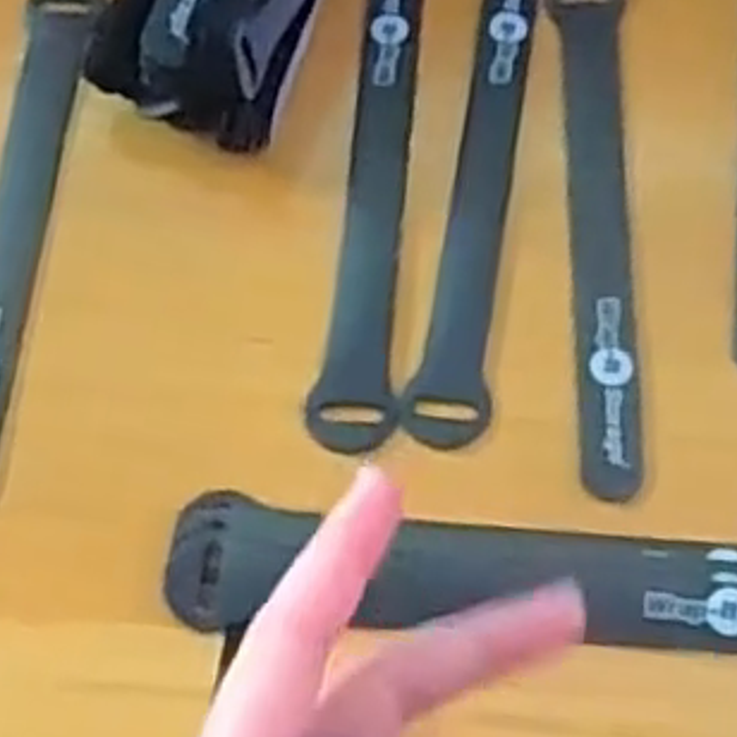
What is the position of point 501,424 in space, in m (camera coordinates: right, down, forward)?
(0.041, 0.017, 0.429)

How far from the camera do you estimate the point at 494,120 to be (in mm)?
486

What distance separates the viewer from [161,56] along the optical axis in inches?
18.48

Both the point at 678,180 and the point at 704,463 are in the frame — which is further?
the point at 678,180

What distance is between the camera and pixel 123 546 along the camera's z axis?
0.449 meters

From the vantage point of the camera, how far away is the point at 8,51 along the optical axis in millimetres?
519

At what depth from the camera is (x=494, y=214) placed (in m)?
0.467

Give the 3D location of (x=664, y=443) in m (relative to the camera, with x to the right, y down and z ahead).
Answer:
(0.089, 0.023, 0.419)

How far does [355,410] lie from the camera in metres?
0.437

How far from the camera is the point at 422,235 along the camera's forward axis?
1.529 ft

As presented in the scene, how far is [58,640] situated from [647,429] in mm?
186

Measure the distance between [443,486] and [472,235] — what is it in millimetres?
91

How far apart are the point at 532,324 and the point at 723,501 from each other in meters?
0.083

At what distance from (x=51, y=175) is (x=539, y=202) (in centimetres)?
16.5

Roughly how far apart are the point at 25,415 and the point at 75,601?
2.34 inches

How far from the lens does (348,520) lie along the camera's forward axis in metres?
0.300

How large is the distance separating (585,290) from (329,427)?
92 mm

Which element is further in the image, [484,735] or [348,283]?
[348,283]

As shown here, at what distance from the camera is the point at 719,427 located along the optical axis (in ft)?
1.380

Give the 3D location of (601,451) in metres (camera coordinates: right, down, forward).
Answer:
(0.070, 0.025, 0.419)

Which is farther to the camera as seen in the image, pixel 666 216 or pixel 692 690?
pixel 666 216
